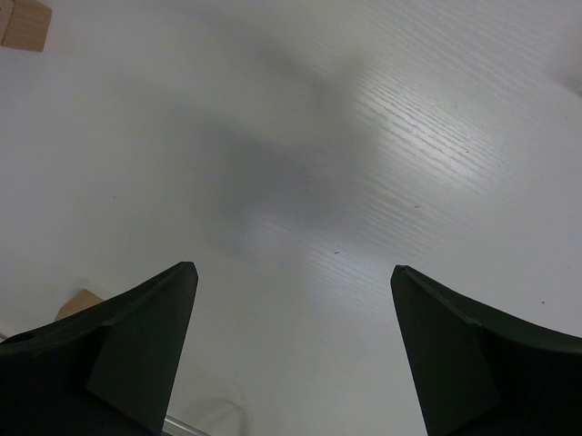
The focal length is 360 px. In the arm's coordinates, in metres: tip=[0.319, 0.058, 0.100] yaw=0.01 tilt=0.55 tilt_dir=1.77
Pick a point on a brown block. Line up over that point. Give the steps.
Brown block: at (29, 22)
Going straight down, the gripper lands at: (310, 203)
Error right in the picture ≈ -0.178 m
Error up in the picture ≈ 0.119 m
Picture right, in the arm's axes = (cos(yaw), sin(yaw)) = (cos(0.01), sin(0.01)) = (1.000, 0.010)
Picture up, in the arm's axes = (-sin(yaw), cos(yaw)) = (-0.010, 1.000)
Move = error right × picture right + error up × picture up = -0.178 × (1.000, 0.010) + 0.119 × (-0.010, 1.000) = (-0.179, 0.117) m
Goal = tip + move = (0.319, 0.058) + (-0.179, 0.117) = (0.140, 0.175) m
Length of the move = √((-0.179)² + 0.117²) = 0.214 m
Lined up to begin with (within 0.02 m)? 0.214 ≥ 0.02, so no
